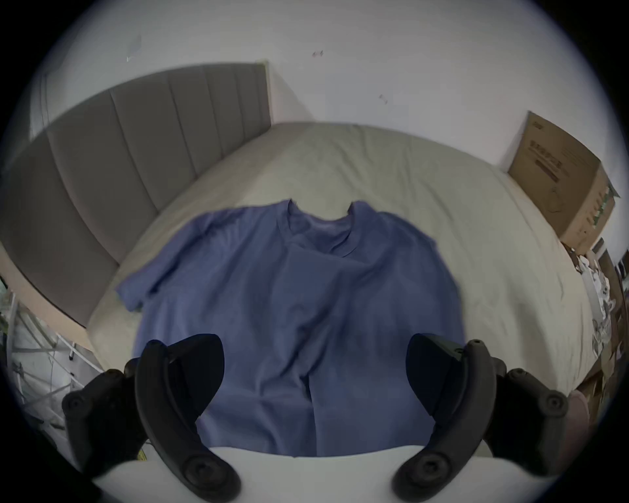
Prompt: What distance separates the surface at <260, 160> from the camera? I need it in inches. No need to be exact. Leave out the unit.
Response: 20

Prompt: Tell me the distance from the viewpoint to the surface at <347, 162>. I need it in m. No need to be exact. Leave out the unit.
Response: 0.47

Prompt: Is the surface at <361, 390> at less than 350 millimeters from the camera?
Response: yes

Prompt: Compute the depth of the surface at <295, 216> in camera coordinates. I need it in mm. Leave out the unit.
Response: 316

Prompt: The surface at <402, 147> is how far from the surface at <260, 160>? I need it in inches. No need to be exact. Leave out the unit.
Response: 20

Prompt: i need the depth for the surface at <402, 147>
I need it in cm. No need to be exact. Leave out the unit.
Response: 58

